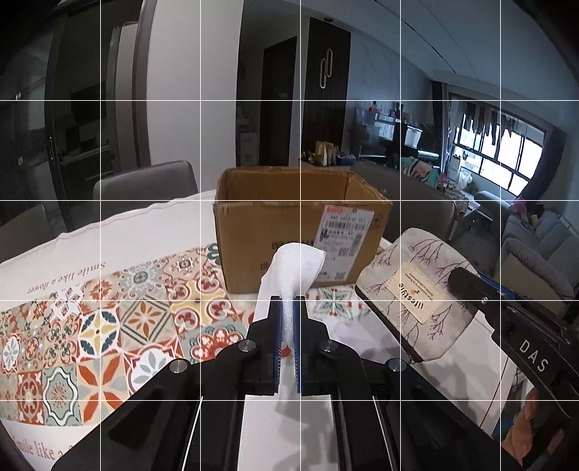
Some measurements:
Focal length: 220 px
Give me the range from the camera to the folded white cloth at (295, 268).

Around 14.1 centimetres.

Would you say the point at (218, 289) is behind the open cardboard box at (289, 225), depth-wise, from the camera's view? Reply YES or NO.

YES.

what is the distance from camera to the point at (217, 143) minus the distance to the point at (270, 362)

By about 124.4 centimetres.

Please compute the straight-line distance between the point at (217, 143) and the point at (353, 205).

Best guess: 133.9 centimetres.

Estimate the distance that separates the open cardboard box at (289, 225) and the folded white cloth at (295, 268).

About 13.4 centimetres.

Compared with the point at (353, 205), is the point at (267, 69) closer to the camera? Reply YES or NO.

NO.

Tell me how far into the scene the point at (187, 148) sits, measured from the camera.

122.6 centimetres.

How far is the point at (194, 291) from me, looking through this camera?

32.4 centimetres.

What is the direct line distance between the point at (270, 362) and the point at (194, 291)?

I'd say 29.1 centimetres.

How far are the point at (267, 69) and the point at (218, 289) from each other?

Just about 359.8 centimetres.

